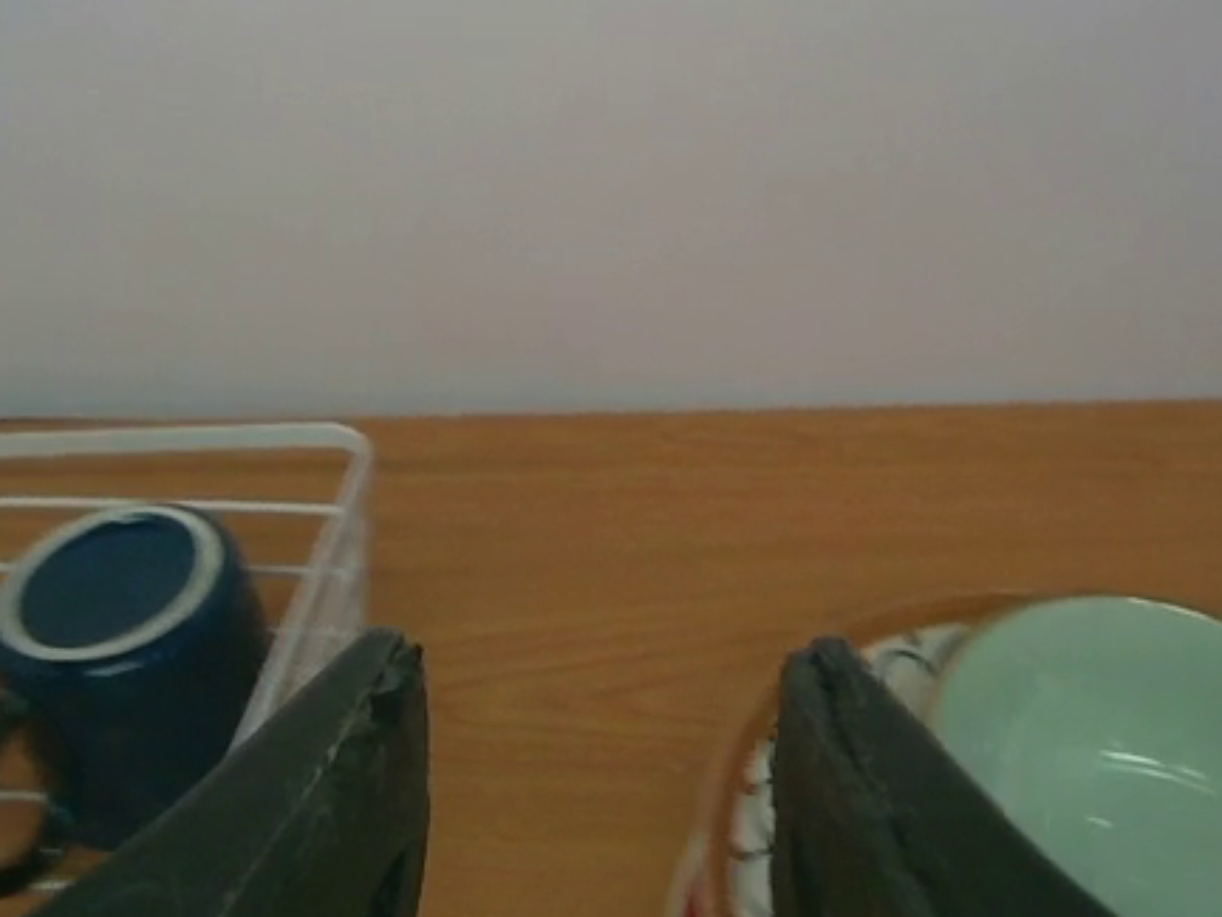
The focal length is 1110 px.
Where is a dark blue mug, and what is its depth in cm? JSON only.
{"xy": [128, 646], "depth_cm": 33.5}
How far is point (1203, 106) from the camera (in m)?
0.502
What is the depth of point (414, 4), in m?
0.511
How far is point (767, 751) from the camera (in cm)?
34.0
